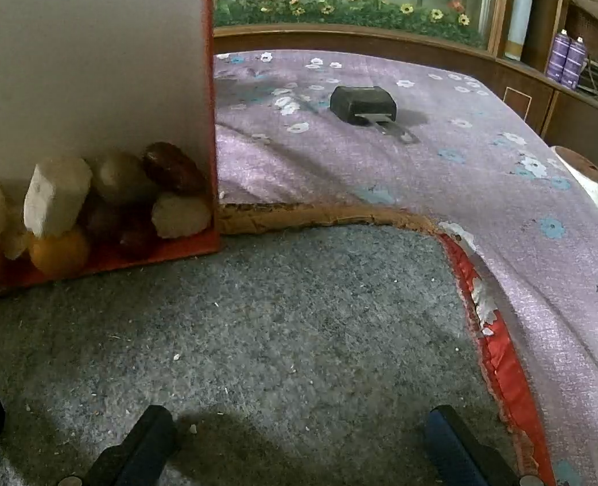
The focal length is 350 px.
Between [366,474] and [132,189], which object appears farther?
[132,189]

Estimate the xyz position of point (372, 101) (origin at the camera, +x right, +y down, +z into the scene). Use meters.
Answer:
(0.064, -0.128, 0.294)

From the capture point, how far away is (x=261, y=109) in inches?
13.00

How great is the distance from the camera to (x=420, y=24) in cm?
105.6

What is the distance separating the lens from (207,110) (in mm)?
138

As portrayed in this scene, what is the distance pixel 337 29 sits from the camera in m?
1.048

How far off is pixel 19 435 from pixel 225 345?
99mm

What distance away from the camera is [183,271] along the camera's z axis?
0.522 ft

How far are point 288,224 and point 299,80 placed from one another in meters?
0.309

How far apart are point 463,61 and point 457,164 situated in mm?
1137

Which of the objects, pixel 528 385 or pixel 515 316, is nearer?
pixel 528 385

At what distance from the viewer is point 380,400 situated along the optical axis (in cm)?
11.2

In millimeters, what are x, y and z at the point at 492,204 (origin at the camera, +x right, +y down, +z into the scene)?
(131, -32, 217)

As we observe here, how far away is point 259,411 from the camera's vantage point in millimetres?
110

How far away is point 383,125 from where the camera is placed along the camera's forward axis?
303 millimetres

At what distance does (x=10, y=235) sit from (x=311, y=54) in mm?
513

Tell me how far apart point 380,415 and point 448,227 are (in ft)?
0.390

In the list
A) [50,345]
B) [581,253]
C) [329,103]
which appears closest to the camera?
[50,345]

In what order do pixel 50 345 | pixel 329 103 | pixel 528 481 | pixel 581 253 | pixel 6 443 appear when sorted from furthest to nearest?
pixel 329 103
pixel 581 253
pixel 50 345
pixel 6 443
pixel 528 481

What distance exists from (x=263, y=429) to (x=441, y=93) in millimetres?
437

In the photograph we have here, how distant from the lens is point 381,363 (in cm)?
12.3

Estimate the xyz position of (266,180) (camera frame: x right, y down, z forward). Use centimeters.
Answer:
(-2.0, -3.9, 21.5)
